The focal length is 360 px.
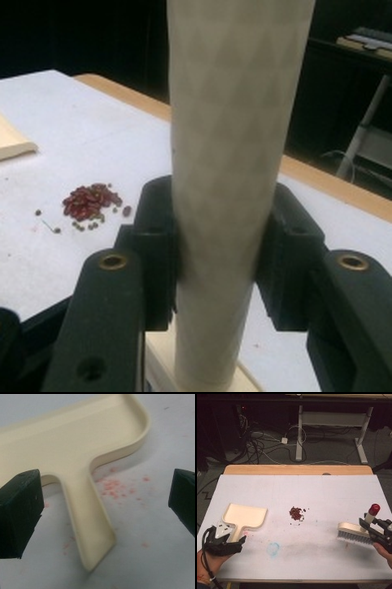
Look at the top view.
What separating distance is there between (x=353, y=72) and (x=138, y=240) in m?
1.730

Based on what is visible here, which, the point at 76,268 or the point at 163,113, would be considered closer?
the point at 76,268

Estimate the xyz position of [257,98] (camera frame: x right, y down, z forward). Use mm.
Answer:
(11, -17, 62)

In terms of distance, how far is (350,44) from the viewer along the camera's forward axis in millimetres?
1108

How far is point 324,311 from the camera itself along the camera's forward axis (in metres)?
0.072

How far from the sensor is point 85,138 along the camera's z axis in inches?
19.42

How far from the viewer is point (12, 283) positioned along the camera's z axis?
279 millimetres

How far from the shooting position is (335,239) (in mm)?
393

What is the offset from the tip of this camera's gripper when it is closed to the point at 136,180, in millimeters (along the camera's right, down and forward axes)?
(-77, -25, 315)

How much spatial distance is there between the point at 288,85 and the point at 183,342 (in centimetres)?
8.7

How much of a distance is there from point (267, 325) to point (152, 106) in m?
0.488

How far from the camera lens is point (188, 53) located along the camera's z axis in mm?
61

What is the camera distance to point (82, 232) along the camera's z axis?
0.340 meters

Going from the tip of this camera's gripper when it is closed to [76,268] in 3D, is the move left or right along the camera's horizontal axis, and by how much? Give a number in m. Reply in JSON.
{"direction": "left", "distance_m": 0.109}

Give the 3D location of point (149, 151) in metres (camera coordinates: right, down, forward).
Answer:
(-0.065, -0.062, 0.491)

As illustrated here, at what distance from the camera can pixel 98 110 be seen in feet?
1.882

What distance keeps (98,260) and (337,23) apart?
6.195ft

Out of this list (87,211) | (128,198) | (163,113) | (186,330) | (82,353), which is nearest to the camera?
(82,353)

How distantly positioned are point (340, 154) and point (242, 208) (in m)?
1.809

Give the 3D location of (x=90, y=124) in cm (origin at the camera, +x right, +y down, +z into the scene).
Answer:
(-15.8, -10.7, 52.6)

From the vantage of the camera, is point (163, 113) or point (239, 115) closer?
point (239, 115)

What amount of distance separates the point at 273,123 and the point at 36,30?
1496 mm

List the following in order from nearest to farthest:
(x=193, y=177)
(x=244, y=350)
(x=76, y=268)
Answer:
(x=193, y=177) < (x=244, y=350) < (x=76, y=268)

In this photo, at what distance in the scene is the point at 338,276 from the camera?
0.067 metres

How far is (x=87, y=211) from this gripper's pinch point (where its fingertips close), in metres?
0.279

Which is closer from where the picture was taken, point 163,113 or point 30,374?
point 30,374

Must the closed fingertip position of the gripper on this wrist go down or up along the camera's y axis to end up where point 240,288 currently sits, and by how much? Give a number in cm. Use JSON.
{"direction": "down", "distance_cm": 1.8}
